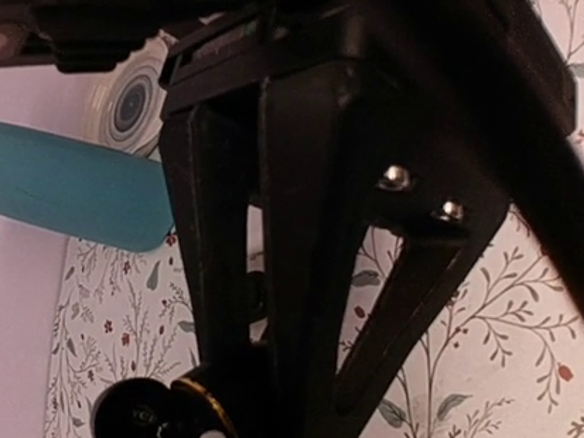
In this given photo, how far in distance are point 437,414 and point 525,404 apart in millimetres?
58

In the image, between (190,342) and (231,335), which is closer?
(231,335)

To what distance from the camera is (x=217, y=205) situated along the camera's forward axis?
112 millimetres

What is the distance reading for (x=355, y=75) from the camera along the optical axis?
0.250 feet

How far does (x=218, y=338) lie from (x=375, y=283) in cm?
23.4

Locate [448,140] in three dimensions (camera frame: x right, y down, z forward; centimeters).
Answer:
(3.2, -1.6, 9.3)

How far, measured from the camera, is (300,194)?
0.084 meters

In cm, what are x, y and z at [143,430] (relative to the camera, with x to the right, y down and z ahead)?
(-3.3, 4.7, 9.8)

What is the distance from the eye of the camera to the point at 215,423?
9.2cm

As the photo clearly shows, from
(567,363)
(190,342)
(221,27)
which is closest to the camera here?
(221,27)

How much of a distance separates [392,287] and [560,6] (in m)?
0.292

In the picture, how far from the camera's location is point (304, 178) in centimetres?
8.3

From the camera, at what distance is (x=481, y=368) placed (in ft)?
0.900

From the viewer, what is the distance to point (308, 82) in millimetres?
80

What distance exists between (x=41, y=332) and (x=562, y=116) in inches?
26.09

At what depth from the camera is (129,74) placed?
584 millimetres

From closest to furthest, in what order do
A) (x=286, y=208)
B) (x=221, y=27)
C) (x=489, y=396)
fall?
(x=286, y=208) → (x=221, y=27) → (x=489, y=396)

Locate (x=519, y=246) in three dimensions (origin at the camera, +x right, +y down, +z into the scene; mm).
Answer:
(141, 16, 276)

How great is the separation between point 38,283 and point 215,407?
594 mm

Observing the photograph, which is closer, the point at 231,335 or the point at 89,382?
the point at 231,335

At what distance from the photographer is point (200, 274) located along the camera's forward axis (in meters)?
0.111

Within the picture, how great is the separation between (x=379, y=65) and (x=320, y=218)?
0.028m

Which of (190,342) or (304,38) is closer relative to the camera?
(304,38)
